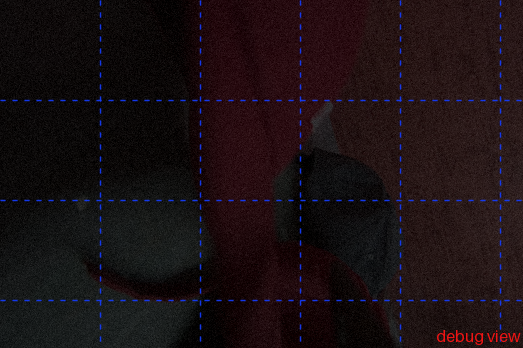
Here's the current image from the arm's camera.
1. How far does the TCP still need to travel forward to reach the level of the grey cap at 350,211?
about 6.1in
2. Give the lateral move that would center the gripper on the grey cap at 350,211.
right 3.3in
